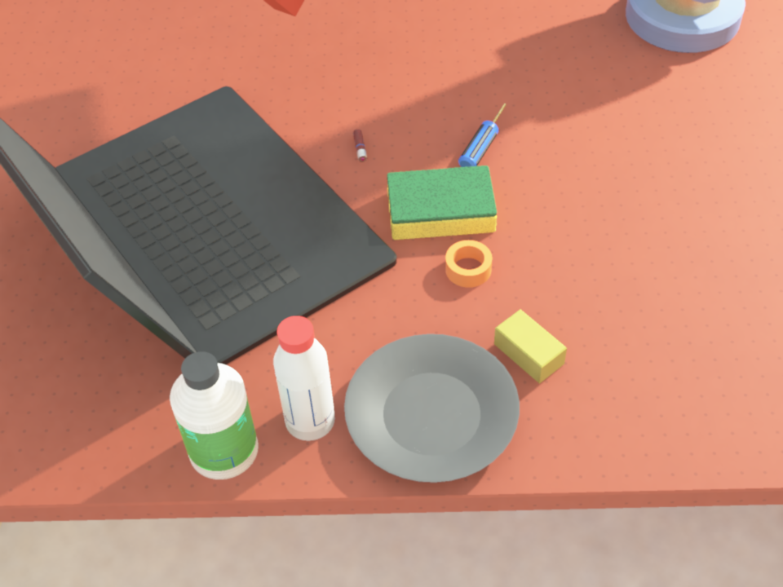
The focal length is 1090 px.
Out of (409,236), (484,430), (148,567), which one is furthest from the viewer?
(148,567)

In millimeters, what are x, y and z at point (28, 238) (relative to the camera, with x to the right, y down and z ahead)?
(-389, -59, 1173)

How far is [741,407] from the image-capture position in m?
1.015

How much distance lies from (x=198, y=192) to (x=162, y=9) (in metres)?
0.353

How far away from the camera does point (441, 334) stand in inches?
41.47

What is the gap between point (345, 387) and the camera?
104.1 cm

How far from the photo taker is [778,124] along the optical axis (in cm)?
124.8

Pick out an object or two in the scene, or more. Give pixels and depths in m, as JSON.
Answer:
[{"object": "sponge", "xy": [441, 202], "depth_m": 1.145}, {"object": "bottle", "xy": [214, 417], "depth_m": 0.911}]

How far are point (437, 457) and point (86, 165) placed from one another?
0.538m

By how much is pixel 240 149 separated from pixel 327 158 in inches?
3.89

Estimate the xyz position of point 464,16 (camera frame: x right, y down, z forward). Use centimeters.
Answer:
(9.3, -35.2, 138.7)

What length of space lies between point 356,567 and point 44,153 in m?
0.735

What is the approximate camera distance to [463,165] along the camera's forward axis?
1.207 metres

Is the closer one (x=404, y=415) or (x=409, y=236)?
(x=404, y=415)

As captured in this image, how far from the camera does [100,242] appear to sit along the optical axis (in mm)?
1057

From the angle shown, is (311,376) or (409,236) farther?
(409,236)

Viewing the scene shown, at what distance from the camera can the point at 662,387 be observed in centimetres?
103.1

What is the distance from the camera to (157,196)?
3.899 ft
